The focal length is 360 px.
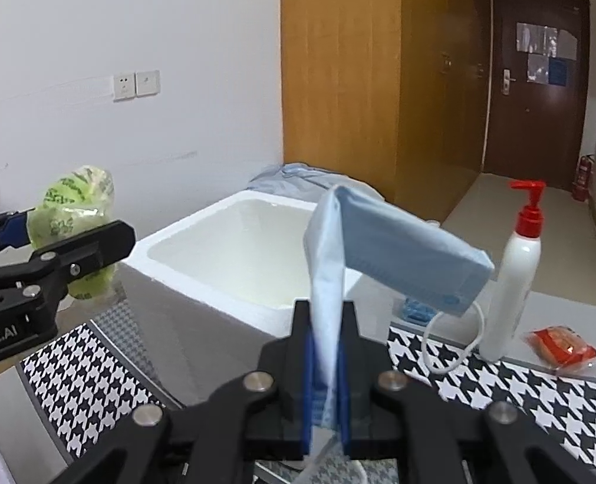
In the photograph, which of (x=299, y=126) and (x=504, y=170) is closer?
(x=299, y=126)

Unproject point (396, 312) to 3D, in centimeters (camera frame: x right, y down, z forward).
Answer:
(12.4, 9.0, 44.2)

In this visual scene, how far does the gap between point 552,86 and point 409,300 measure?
356.2 centimetres

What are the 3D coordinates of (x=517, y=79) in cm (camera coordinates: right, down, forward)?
(215.8, -158.9, 282.6)

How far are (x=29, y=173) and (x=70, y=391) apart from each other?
0.819 metres

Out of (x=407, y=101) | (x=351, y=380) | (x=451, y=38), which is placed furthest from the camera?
(x=451, y=38)

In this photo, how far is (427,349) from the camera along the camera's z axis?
1.239 feet

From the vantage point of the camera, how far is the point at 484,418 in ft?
0.215

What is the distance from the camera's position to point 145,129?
3.657ft

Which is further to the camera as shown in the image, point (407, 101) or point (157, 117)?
point (407, 101)

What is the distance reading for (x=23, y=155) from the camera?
0.797 meters

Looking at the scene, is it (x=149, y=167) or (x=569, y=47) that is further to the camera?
(x=569, y=47)

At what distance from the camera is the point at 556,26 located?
2328mm

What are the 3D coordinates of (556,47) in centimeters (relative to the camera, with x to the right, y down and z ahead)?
(246.4, -184.0, 242.8)

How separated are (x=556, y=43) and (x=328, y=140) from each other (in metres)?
2.862

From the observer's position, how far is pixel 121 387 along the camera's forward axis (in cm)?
33.7

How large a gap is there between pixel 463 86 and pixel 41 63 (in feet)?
7.869

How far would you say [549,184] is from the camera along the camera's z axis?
302.6 centimetres

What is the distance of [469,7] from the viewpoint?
1.959 m

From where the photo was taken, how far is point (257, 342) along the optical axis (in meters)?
0.197

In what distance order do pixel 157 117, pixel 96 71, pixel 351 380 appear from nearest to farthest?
pixel 351 380
pixel 96 71
pixel 157 117

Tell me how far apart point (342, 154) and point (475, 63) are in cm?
177.0

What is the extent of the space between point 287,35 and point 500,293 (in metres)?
1.530
